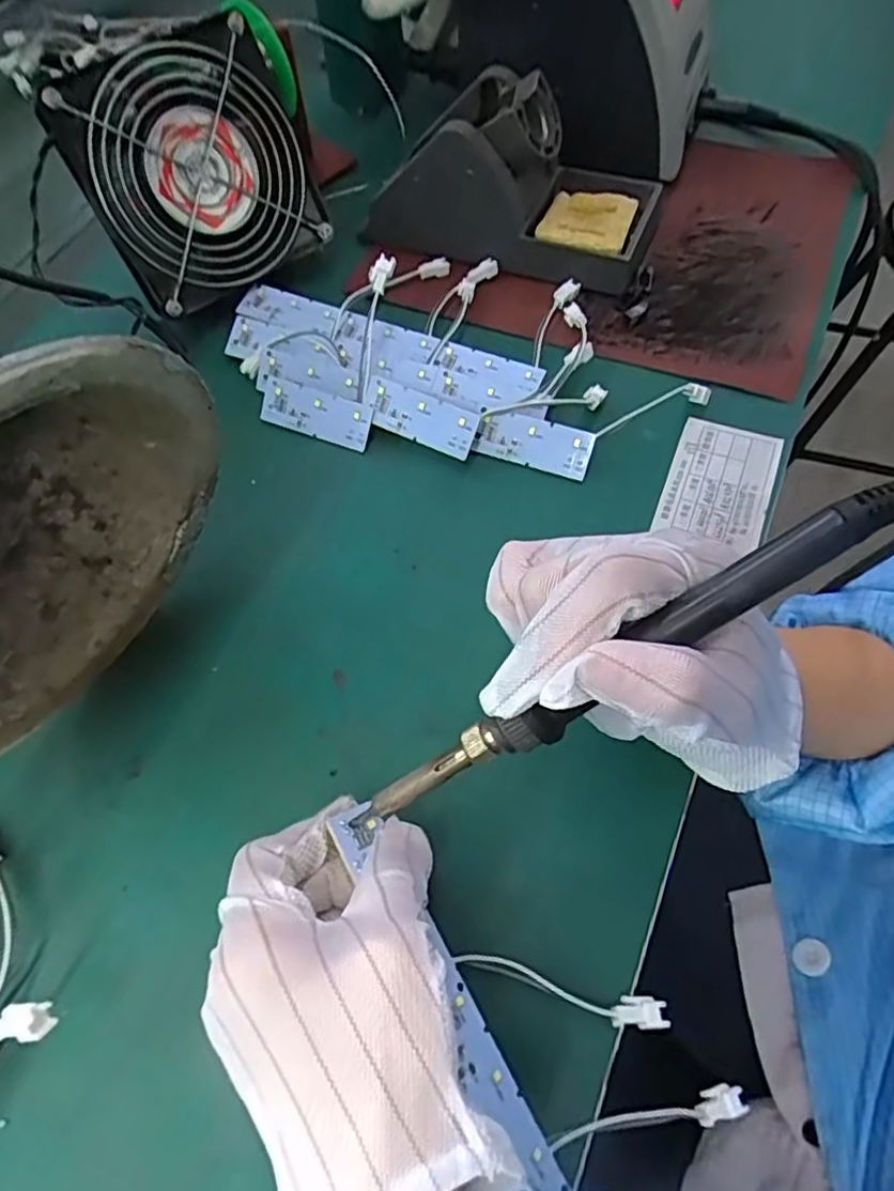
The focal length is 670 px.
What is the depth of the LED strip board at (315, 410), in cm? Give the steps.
Edge pixels: (262, 398), (370, 430)
True size ≈ 6.2 cm
Size in the image = √((370 - 262)² + (430 - 398)²) = 113 px
Distance from the camera = focal length × true size / size in the image = 670 × 6.2 / 113 = 36.8 cm
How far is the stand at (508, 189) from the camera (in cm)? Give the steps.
Edge pixels: (384, 184), (651, 237)
True size ≈ 16.8 cm
Size in the image = √((651 - 384)² + (237 - 184)²) = 272 px
Distance from the camera = focal length × true size / size in the image = 670 × 16.8 / 272 = 41.4 cm
